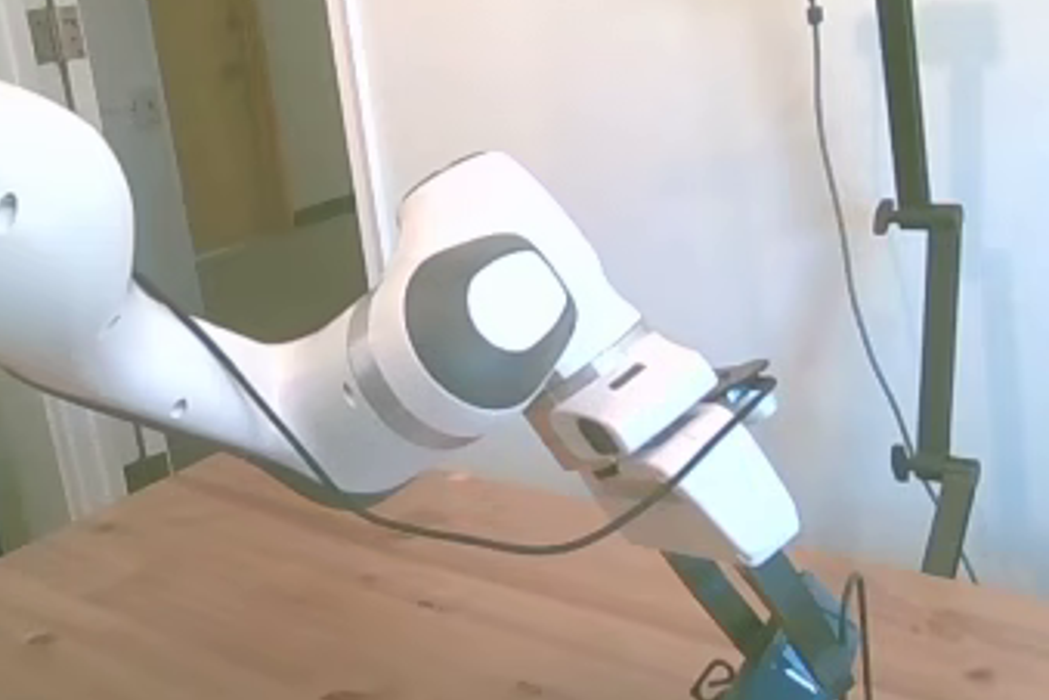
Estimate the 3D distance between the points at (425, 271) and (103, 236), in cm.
16.4
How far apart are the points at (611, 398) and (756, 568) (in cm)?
11.6
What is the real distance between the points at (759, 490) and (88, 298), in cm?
33.0
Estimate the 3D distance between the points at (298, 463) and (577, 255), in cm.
18.7
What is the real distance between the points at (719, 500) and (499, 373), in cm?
12.5
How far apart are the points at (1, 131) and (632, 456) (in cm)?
34.0
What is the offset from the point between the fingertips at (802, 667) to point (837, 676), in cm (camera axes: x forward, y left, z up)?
-4.7, -0.4, 0.9
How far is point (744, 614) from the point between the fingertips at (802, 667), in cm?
5.0
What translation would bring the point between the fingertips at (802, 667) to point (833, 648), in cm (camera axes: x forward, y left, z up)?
-4.8, -0.2, 2.4
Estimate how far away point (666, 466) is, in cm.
59.4
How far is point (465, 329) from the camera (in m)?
0.571
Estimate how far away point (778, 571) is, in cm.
62.9
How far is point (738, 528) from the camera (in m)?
0.587
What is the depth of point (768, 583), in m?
0.628
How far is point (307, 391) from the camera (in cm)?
63.2
